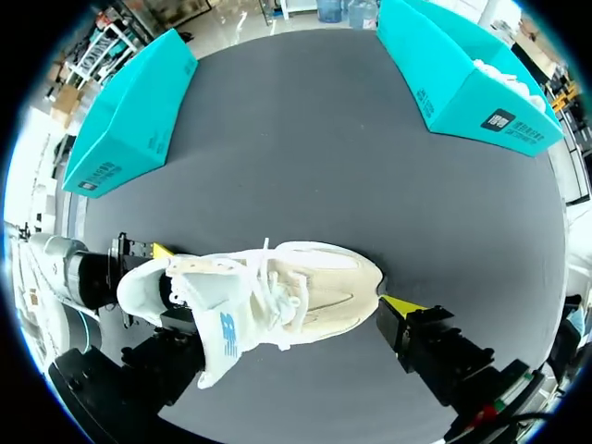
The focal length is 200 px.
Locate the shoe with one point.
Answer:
(277, 291)

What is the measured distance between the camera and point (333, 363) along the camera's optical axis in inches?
8.09

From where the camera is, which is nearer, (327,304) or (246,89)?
(327,304)

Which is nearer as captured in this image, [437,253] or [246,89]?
[437,253]

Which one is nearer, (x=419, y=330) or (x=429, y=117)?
(x=419, y=330)

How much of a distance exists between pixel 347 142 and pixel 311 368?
299mm

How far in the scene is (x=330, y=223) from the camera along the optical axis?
0.732ft

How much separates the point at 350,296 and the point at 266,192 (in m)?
0.155

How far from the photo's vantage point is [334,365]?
205 millimetres

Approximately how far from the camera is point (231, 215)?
0.773 feet

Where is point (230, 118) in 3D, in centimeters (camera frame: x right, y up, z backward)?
(-12.2, 17.0, -25.2)

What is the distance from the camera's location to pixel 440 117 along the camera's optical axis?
183mm

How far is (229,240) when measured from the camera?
233mm

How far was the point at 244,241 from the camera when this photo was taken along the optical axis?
0.231 m

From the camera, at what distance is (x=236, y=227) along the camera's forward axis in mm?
234

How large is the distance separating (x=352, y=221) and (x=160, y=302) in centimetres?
27.0

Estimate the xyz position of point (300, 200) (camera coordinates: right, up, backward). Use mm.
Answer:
(-10, 33, -229)

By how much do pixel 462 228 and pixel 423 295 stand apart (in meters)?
0.106
